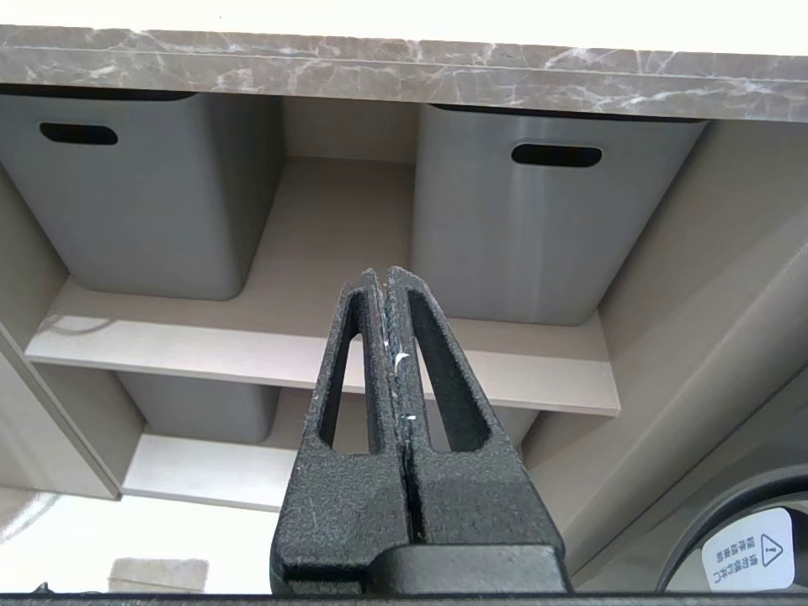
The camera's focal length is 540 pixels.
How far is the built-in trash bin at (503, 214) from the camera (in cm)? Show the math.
Actual span ≈ 22.7 cm
Edges: (414, 209), (644, 223)
Span in pixels = √((644 − 414)² + (223 − 209)²) = 230 px
Depth = focal length × actual span / span in pixels = 540 × 22.7 / 230 = 53.3 cm
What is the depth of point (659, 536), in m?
0.590
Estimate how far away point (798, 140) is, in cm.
36.5
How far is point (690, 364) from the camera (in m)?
0.488
